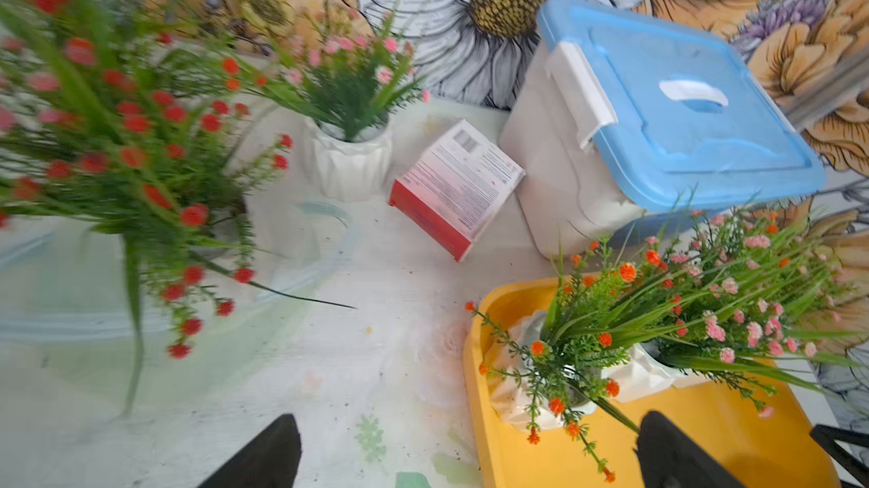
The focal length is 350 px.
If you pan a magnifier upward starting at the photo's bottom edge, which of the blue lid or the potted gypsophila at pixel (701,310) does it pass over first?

The potted gypsophila

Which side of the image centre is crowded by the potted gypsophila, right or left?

Right

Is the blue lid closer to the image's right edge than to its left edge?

Yes

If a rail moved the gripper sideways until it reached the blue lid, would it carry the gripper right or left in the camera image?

Right

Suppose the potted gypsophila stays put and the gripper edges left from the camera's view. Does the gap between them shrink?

No

